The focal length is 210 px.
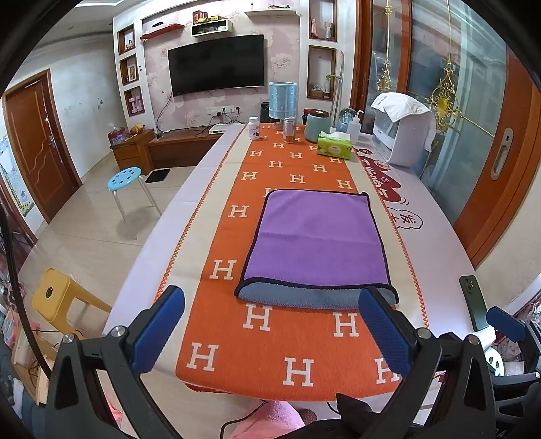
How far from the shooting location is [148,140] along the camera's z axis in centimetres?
206.8

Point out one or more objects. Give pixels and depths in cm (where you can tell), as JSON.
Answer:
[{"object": "yellow stool", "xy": [57, 297]}, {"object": "purple towel", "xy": [314, 240], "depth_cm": 44.1}, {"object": "orange H-patterned runner", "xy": [271, 351], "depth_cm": 28.2}, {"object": "blue stool", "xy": [125, 179], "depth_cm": 124.0}]

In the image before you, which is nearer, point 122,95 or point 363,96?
point 363,96

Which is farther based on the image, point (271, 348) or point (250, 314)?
point (250, 314)

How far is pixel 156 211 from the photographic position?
1.725 m

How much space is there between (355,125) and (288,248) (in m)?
0.736

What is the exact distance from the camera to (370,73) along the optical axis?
1.149 m

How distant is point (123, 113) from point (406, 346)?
3.917 meters

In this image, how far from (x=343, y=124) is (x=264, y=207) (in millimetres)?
705

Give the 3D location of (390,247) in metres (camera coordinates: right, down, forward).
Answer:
(0.283, 0.043, 0.427)

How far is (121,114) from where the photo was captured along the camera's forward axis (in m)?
2.418

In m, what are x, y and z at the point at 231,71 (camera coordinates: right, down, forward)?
(-0.408, -1.706, 1.741)

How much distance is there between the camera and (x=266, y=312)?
33.2cm

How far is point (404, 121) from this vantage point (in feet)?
1.890

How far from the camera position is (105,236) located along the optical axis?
1504mm

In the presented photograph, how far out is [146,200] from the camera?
184.7 cm

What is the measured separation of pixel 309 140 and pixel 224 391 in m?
0.929

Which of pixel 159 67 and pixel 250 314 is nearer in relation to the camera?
pixel 250 314
